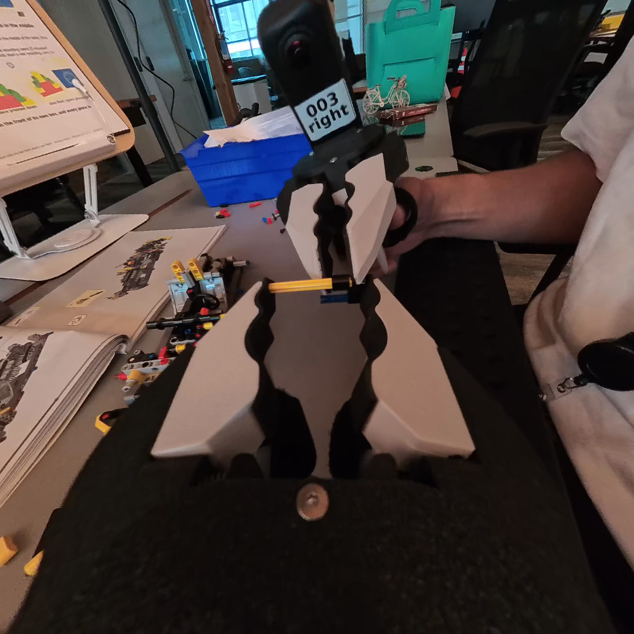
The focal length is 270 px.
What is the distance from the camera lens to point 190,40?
4.592 meters

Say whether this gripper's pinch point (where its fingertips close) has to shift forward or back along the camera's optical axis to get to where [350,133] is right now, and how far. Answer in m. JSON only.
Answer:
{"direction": "forward", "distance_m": 0.056}

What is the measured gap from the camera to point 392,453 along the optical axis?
68 mm

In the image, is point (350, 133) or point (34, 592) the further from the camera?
point (350, 133)

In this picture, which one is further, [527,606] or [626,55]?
[626,55]

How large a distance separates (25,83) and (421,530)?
639 millimetres

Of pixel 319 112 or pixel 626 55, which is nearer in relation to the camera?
pixel 319 112

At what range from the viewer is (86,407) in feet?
0.746

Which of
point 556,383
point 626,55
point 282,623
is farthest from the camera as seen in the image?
point 626,55

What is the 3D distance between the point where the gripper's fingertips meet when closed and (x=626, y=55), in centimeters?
33.2

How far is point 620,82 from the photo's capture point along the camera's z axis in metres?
0.227

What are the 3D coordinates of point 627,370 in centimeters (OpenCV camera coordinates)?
(17.5, 3.0, 15.0)

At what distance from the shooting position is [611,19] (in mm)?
3147

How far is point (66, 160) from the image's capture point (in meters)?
0.378

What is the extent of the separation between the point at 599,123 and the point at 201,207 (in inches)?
22.94

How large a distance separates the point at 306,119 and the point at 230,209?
0.356m

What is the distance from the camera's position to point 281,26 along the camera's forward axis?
0.511ft

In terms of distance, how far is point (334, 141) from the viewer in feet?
0.704

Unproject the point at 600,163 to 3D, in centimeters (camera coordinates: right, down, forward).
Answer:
(27.0, -14.6, 25.3)

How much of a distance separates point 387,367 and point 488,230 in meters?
0.295

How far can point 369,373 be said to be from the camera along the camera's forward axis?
3.19 inches

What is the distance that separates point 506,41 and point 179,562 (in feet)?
5.036

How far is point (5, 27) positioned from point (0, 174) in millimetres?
227

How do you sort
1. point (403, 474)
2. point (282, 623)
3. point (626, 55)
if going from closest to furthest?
point (282, 623) → point (403, 474) → point (626, 55)

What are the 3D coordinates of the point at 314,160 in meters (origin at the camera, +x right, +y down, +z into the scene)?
(-0.002, -0.121, 0.206)

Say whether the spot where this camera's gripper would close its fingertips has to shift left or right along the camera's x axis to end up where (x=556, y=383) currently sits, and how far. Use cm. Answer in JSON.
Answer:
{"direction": "right", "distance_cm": 17.9}

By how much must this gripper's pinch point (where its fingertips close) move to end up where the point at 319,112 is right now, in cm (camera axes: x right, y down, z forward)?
(0.2, -13.9, 4.7)
